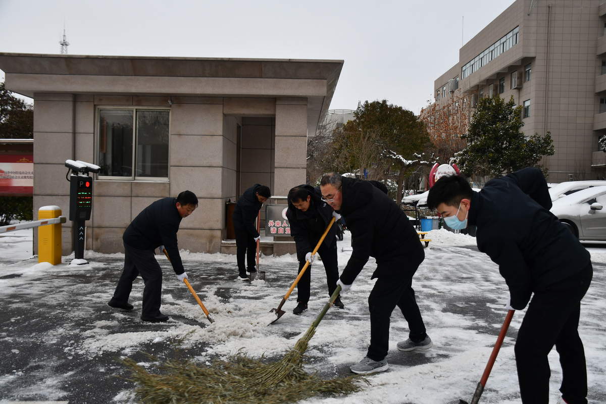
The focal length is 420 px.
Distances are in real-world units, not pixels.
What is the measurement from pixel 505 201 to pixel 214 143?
7378 millimetres

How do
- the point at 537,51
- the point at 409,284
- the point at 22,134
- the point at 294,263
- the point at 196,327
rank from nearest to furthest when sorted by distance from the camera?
the point at 409,284 < the point at 196,327 < the point at 294,263 < the point at 22,134 < the point at 537,51

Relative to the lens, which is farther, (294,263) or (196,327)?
(294,263)

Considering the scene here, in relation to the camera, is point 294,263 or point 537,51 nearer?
point 294,263

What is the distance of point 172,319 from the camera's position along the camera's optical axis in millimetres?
4766

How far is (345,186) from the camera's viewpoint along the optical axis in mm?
3549

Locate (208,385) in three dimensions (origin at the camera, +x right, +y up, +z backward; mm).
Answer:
(-647, -1254, -2877)

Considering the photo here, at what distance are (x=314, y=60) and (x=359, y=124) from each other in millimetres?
19135

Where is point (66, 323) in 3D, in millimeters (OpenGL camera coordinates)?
(-2566, -1320, -4578)

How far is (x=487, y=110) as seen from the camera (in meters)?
22.5

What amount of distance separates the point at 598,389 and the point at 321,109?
8.63 m

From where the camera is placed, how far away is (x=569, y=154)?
30.4m

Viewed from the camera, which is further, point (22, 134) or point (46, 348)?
point (22, 134)

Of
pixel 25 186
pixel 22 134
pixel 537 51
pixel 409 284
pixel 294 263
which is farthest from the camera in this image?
pixel 537 51

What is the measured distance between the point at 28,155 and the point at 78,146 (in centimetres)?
215

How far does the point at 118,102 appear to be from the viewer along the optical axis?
29.7 ft

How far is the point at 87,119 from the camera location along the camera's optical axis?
902 centimetres

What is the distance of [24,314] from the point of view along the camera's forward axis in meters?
4.87

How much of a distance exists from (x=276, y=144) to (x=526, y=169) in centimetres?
630

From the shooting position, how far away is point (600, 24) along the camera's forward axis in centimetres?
3012

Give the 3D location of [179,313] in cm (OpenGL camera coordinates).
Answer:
(-146, -132, -498)

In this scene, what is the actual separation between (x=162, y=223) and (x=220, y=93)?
4.96m

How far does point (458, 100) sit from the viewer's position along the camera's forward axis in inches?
1362
